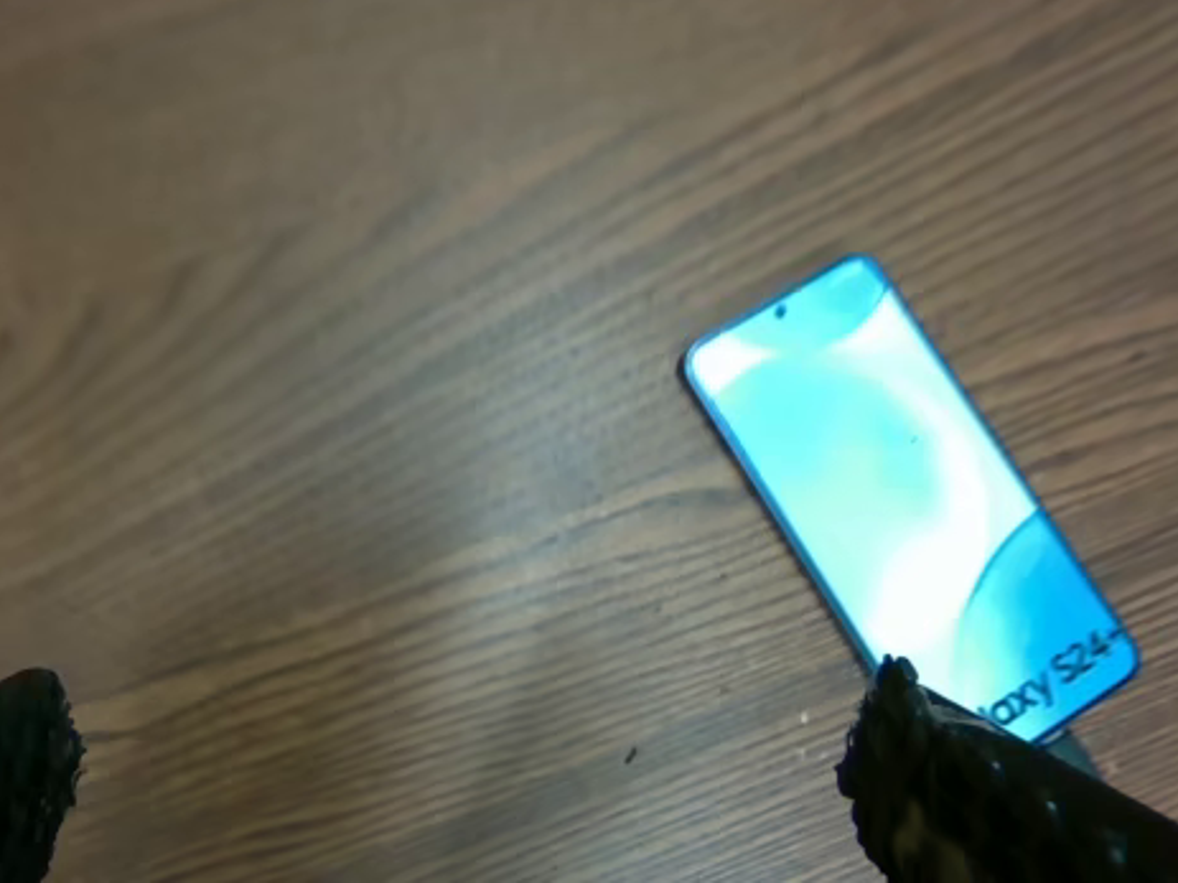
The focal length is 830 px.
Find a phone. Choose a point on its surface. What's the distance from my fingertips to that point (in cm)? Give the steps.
Where the fingertips would meet: pixel (468, 720), depth ≈ 9.5 cm
Phone: pixel (947, 573), depth ≈ 25.4 cm
Ahead = object depth - fingertip depth = 25.4 - 9.5 = 15.9 cm
Right of the fingertips ≈ 14.6 cm
Down from the fingertips ≈ 1.1 cm
Straight-line distance = sqrt(ahead^2 + right^2 + down^2) = sqrt(15.9^2 + 14.6^2 + 1.1^2) = 21.6 cm
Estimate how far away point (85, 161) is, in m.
0.274
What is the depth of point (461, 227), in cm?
27.4
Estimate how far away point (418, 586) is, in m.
0.255
